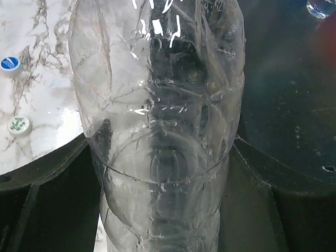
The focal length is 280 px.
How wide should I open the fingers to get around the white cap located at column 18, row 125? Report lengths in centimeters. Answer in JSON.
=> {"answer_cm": 3.3}
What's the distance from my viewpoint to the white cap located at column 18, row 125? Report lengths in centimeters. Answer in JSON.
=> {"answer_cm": 38.7}
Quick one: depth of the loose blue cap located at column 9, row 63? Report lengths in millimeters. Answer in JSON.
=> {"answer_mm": 427}
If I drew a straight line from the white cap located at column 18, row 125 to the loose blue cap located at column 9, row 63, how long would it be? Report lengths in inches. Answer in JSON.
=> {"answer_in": 4.2}
